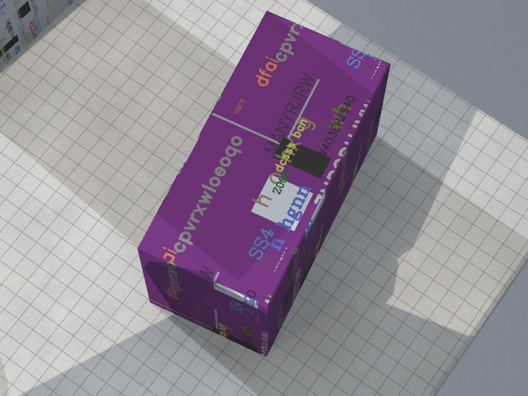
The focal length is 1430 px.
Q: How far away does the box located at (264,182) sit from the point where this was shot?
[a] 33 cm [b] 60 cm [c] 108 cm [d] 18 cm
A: b
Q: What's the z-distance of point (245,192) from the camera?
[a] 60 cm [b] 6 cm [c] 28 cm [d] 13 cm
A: a
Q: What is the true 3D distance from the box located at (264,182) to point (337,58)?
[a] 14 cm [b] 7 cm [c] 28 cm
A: b
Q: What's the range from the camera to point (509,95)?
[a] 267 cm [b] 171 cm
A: b
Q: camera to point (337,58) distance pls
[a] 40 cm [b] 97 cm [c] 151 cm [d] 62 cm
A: d
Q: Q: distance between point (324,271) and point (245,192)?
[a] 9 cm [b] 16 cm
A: a
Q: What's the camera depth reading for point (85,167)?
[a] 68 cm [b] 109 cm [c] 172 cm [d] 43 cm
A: a
